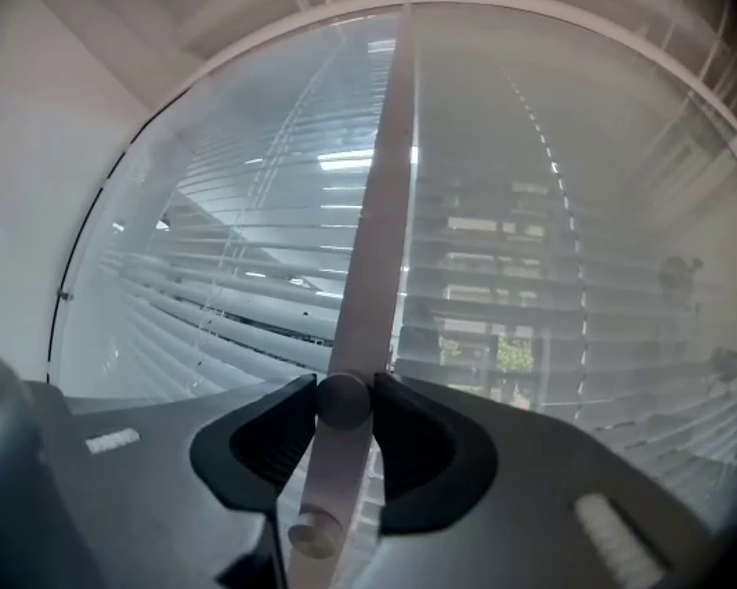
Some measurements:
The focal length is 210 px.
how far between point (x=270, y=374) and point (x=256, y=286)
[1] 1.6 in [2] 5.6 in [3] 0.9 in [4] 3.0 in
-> 4
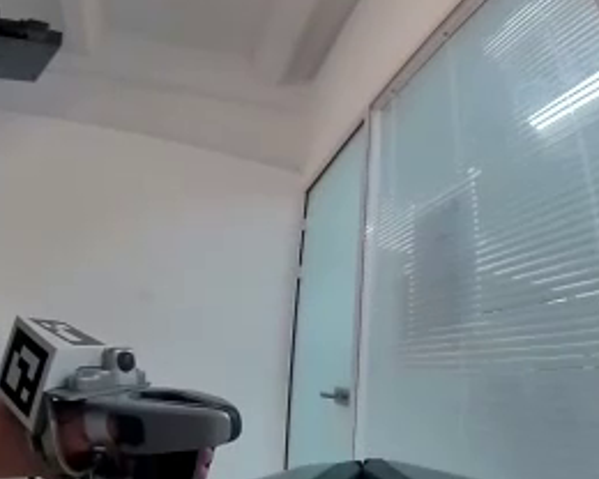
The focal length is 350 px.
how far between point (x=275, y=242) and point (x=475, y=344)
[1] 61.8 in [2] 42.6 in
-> 1
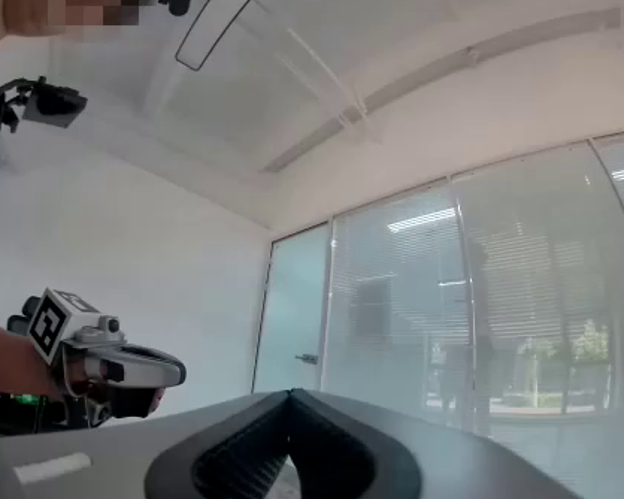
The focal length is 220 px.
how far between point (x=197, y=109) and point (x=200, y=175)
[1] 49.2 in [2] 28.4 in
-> 2
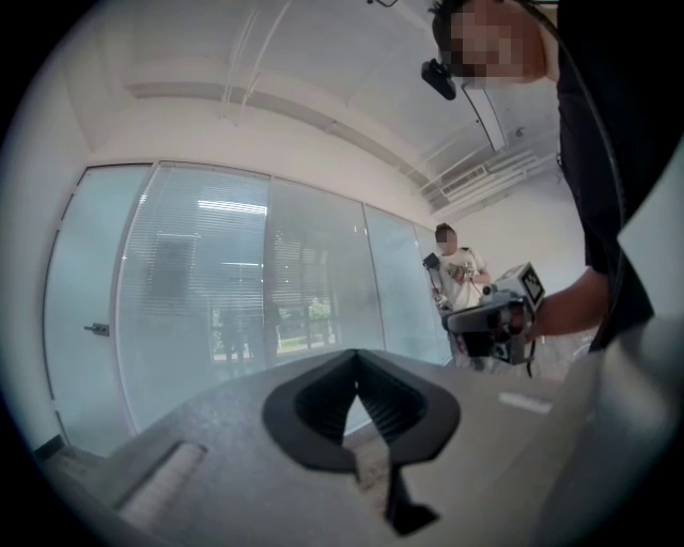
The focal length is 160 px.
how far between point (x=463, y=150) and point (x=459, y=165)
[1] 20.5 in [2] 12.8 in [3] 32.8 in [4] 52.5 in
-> 2
